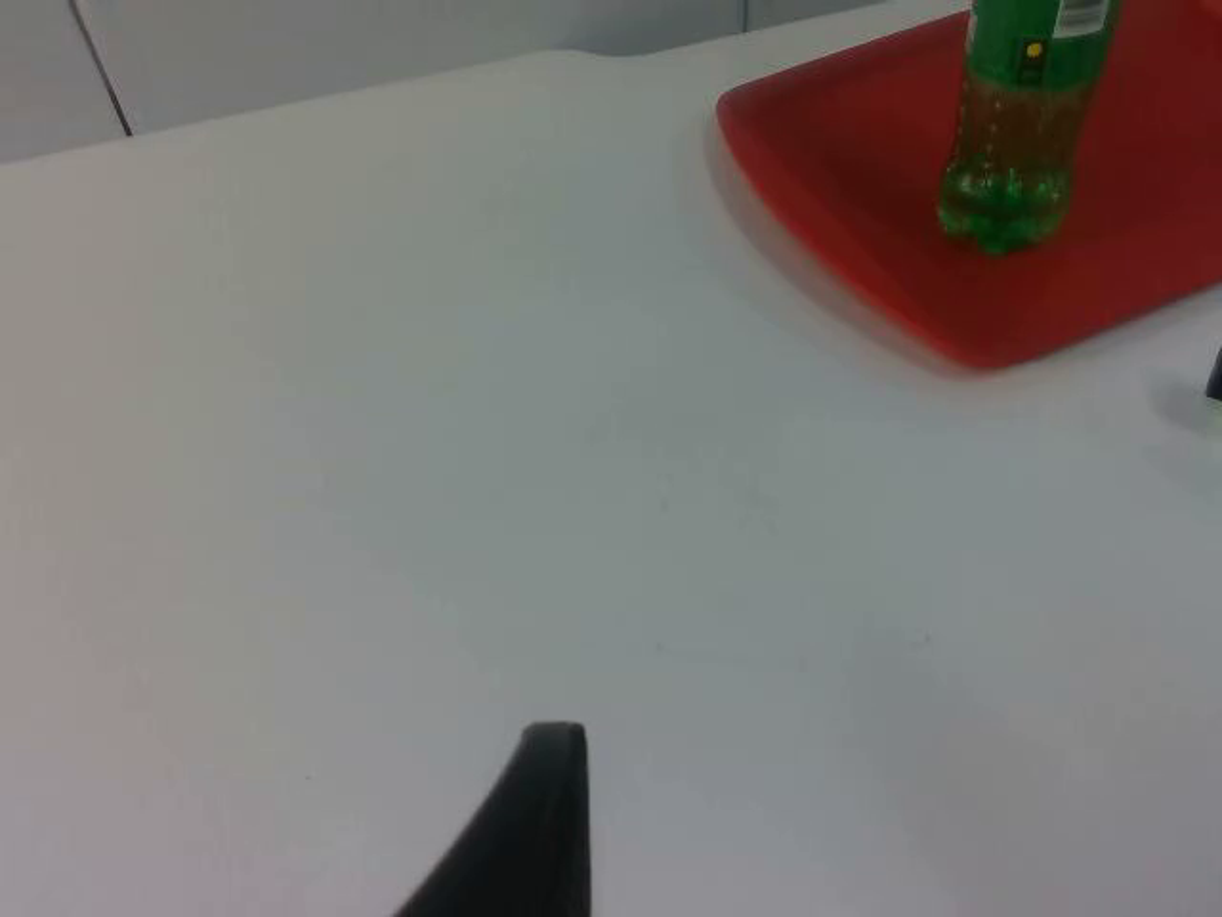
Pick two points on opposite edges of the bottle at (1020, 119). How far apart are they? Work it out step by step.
Physical size ≈ 5.5 cm
Opposite edges: (960, 108), (1080, 131)
Size in the image = √((1080 − 960)² + (131 − 108)²) = 122 px
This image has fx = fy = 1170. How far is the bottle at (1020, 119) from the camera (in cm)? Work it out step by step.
Distance = focal length × physical size / size in the image = 1170 × 5.5 / 122 = 52.7 cm
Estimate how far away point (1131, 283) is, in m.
0.57
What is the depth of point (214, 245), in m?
0.63
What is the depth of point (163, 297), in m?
0.61
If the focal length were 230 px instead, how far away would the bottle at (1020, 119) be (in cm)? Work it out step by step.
Distance = focal length × physical size / size in the image = 230 × 5.5 / 122 = 10.4 cm
